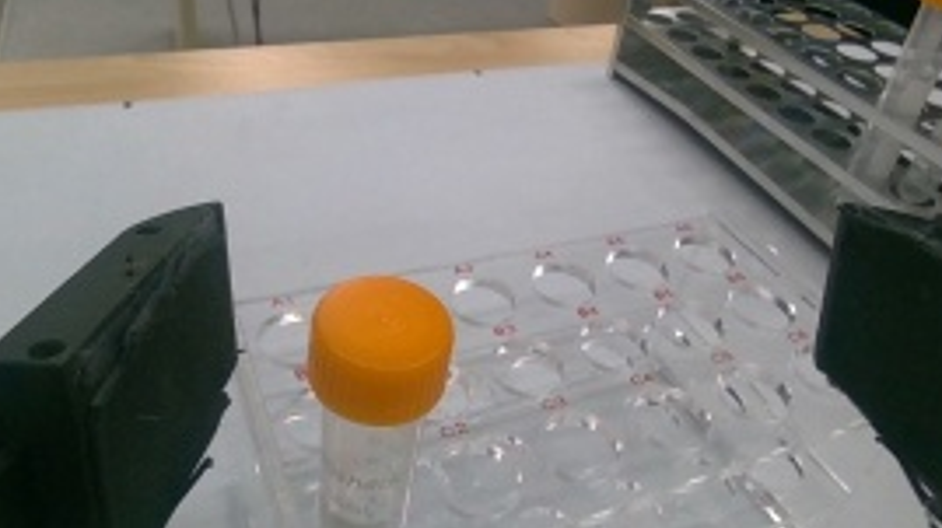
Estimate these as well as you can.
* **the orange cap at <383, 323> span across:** 2 centimetres
